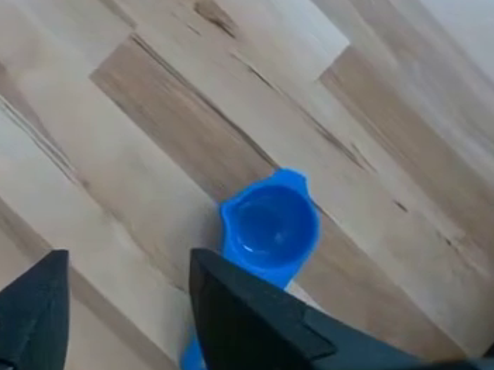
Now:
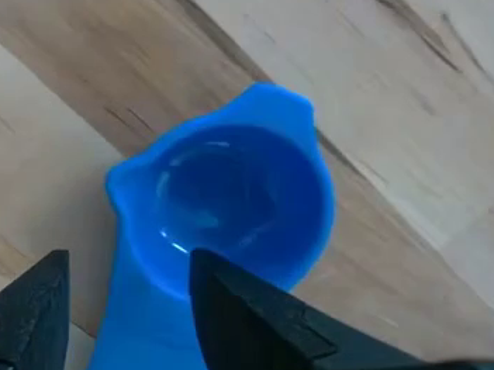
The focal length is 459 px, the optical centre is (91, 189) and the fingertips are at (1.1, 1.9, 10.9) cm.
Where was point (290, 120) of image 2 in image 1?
[297, 183]
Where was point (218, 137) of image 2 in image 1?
[266, 191]
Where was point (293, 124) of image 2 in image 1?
[299, 185]
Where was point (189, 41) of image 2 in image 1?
[246, 152]
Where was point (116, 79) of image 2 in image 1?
[213, 167]
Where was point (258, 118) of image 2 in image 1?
[285, 181]
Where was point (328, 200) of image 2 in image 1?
[316, 224]
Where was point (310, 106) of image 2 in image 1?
[305, 177]
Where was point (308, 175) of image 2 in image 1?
[306, 211]
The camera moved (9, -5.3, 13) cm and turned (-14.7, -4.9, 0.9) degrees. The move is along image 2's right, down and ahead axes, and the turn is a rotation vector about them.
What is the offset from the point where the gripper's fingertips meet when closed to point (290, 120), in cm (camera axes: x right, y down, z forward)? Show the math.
Same point in image 1: (297, 183)
Lens distortion: small
Corrected for the turn = (297, 183) rotated by (14.7, 4.9, -0.9) degrees = (355, 55)
Parallax in x = 355 − 290 = 65 px
Pixels from centre = 355 − 91 = 264 px
Depth = (focal length × move right − pixels from centre × move ahead) ÷ parallax = (459 × 9 − 264 × 13) ÷ 65 = (4131 − 3432) ÷ 65 = 699 ÷ 65 = 10.8 cm
Right of the camera = (x − centre x) × depth ÷ focal length = (290 − 91) × 10.8 ÷ 459 = 4.7 cm
Down from the camera = (y − centre y) × depth ÷ focal length = (120 − 189) × 10.8 ÷ 459 = -1.6 cm
Offset = (right, down, depth) − fingertips = (4.7, -1.6, 10.8) − (1.1, 1.9, 10.9) = (3.6, -3.5, -0.1) cm
Between the fingers? no
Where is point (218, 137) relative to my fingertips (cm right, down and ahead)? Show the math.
Same point in image 1: (266, 191)
Lens distortion: small
Corrected for the turn = (266, 191) rotated by (14.7, 4.9, -0.9) degrees = (319, 65)
Parallax in x = 319 − 218 = 101 px
Pixels from centre = 319 − 91 = 228 px
Depth = (focal length × move right − pixels from centre × move ahead) ÷ parallax = (459 × 9 − 228 × 13) ÷ 101 = (4131 − 2964) ÷ 101 = 1167 ÷ 101 = 11.6 cm
Right of the camera = (x − centre x) × depth ÷ focal length = (218 − 91) × 11.6 ÷ 459 = 3.2 cm
Down from the camera = (y − centre y) × depth ÷ focal length = (137 − 189) × 11.6 ÷ 459 = -1.3 cm
Offset = (right, down, depth) − fingertips = (3.2, -1.3, 11.6) − (1.1, 1.9, 10.9) = (2.1, -3.2, 0.7) cm
Between the fingers? no
